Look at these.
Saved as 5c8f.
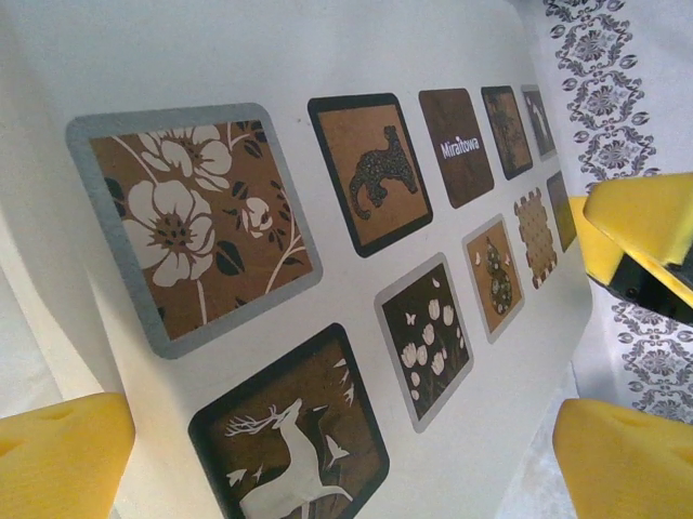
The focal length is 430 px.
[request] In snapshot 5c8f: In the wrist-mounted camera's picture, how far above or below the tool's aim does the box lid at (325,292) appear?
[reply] That's 1.1 inches up, gripper frame.
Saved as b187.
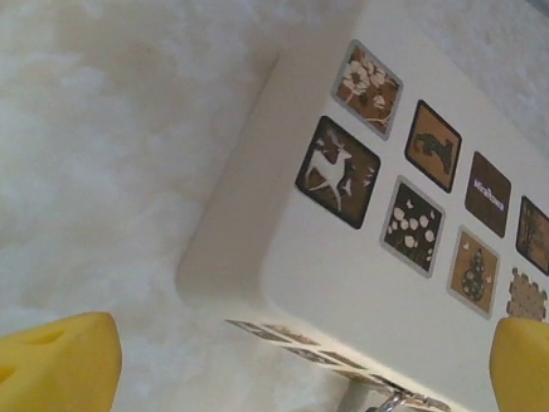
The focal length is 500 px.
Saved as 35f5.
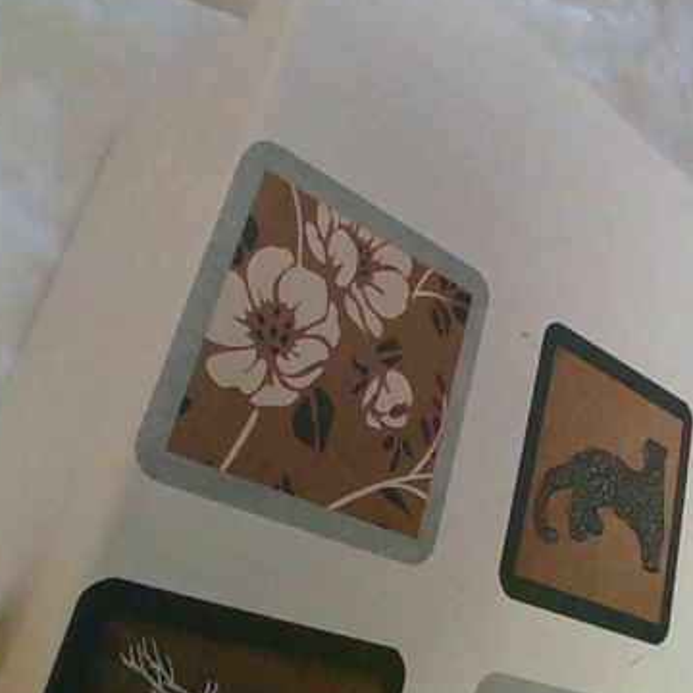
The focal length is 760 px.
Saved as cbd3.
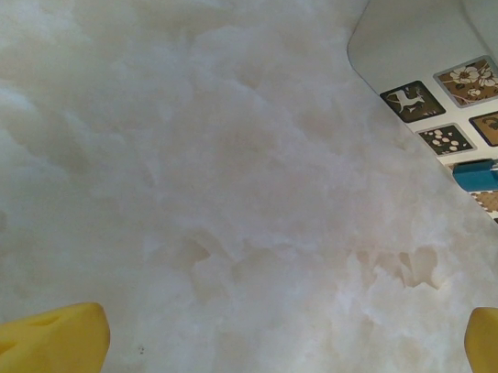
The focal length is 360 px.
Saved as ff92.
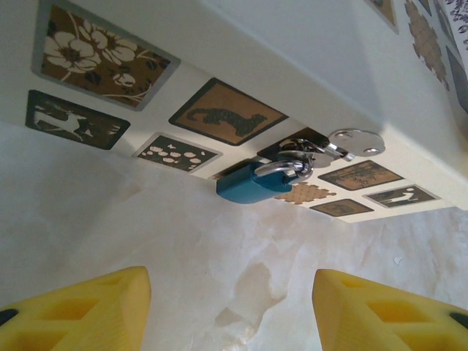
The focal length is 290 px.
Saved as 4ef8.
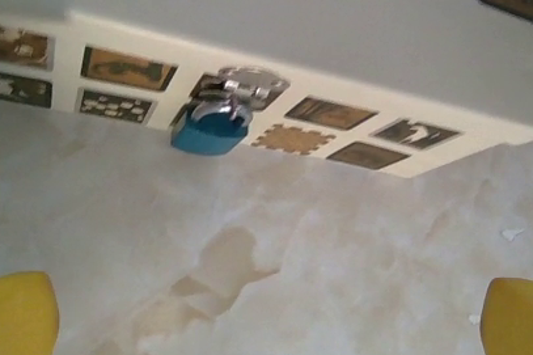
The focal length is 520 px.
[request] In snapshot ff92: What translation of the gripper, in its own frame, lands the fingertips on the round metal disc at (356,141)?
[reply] To get to the round metal disc at (356,141): 1.5 inches right, 1.7 inches up and 0.7 inches forward.
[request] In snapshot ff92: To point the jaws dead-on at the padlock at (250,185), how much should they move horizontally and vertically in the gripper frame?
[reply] Adjust 0.3 inches right and 0.7 inches up.
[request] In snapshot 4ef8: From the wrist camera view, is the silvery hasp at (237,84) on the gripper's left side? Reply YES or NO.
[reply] YES
